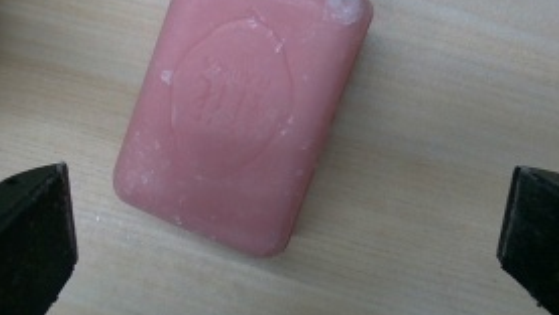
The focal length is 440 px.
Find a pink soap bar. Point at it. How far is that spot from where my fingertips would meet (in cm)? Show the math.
Where the fingertips would meet: pixel (280, 176), depth ≈ 11.2 cm
Pink soap bar: pixel (265, 25), depth ≈ 11.4 cm
Forward = object depth - fingertip depth = 11.4 - 11.2 = 0.2 cm
Right of the fingertips ≈ -0.4 cm
Down from the fingertips ≈ -3.9 cm
Distance = √(forward² + right² + down²) = √(0.2² + (-0.4)² + (-3.9)²) = 3.9 cm
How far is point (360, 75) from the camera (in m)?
0.14
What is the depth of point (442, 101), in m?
0.13
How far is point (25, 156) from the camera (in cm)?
16.0
